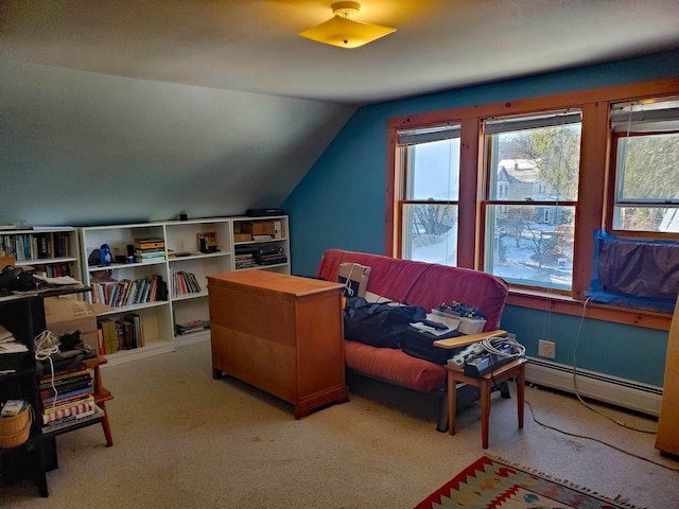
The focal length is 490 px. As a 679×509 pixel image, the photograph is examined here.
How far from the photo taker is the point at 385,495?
2.25 meters

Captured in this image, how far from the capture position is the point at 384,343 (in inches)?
128

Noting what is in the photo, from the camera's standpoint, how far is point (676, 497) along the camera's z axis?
222 centimetres

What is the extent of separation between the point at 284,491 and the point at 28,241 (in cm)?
289

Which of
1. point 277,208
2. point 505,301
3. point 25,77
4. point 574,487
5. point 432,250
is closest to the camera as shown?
point 574,487

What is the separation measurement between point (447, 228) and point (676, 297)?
67.0 inches

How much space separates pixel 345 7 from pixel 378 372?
6.83ft

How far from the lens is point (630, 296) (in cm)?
306

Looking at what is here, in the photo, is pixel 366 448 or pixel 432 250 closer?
pixel 366 448

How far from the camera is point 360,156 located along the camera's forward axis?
15.3ft

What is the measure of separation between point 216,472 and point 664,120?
3.22m

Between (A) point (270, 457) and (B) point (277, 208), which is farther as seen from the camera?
(B) point (277, 208)

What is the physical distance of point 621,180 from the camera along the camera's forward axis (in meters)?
3.15

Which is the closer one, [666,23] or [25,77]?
[666,23]

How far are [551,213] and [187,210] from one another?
3.31 metres

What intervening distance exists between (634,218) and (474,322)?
1219mm

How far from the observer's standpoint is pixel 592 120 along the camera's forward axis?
316 centimetres

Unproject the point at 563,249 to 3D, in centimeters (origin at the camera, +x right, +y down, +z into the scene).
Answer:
(159, -3, 346)

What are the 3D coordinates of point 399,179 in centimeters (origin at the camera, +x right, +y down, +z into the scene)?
(54, -67, 439)

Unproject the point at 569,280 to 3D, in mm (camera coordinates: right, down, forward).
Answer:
(1616, 183, 3441)

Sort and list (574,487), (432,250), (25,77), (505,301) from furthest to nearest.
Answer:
(432,250) > (505,301) > (25,77) > (574,487)

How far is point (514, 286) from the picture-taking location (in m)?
3.70

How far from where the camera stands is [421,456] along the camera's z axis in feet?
8.50
